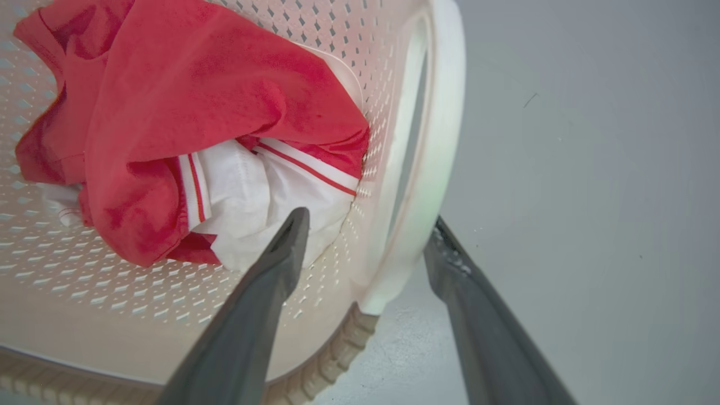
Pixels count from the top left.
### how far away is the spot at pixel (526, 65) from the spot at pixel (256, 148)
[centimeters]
35.0

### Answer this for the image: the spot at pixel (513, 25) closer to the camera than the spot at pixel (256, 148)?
no

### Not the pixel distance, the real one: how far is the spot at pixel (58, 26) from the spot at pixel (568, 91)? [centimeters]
53.0

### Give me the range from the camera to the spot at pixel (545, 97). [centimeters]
34.4

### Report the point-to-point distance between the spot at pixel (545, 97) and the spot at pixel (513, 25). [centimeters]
10.1

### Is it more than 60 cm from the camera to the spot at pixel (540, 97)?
no

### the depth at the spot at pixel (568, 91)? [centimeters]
34.6

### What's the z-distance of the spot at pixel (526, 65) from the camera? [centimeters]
34.5

